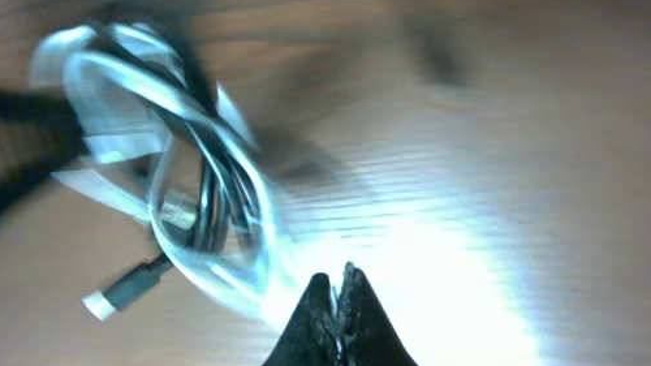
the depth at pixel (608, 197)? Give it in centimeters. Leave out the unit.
17.7

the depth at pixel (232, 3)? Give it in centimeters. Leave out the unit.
20.7

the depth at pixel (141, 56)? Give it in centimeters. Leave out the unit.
22.8

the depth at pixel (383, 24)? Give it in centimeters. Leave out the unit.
18.8

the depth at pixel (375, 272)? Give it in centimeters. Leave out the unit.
21.6

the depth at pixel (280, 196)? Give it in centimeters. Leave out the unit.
22.2

